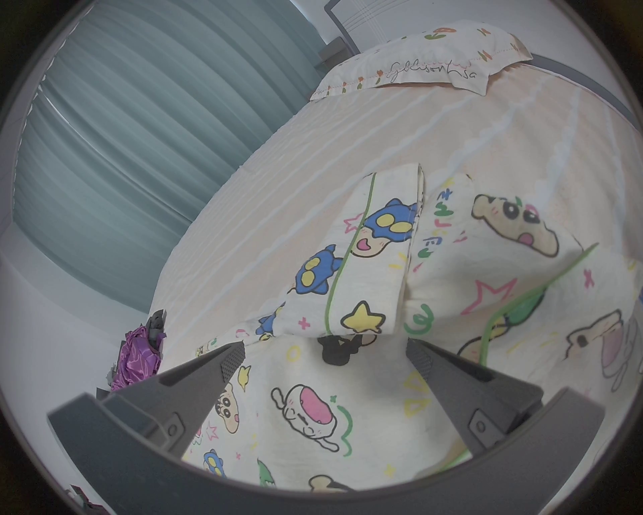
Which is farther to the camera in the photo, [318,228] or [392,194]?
[318,228]

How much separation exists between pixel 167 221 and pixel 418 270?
5.552ft

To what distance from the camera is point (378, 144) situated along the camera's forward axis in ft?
0.643

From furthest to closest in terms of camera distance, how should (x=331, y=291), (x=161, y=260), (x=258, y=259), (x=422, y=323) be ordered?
(x=161, y=260) > (x=258, y=259) > (x=331, y=291) > (x=422, y=323)

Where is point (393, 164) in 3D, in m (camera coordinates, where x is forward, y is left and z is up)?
(0.163, -0.077, 0.100)

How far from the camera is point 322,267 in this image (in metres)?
0.116

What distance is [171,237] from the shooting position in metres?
1.208

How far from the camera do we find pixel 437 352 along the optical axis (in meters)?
0.058

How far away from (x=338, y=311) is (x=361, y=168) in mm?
172

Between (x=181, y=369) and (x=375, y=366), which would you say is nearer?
(x=181, y=369)

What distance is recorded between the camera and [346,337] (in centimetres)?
9.8

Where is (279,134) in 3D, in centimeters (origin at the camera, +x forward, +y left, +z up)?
(66.5, 18.5, 54.9)

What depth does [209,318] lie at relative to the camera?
0.231m

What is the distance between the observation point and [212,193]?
114.6 cm

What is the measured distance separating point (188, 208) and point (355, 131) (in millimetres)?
1421

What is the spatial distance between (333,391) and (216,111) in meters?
1.440

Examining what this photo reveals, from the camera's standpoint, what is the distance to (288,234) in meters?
0.207

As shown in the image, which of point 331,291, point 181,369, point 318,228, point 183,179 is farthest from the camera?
point 183,179

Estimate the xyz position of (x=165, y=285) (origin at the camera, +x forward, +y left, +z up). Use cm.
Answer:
(68.1, 77.4, -13.7)

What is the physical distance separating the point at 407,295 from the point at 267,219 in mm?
236

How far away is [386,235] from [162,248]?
6.096 ft

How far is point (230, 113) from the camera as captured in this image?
0.856 metres

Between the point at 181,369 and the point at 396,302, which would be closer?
the point at 181,369
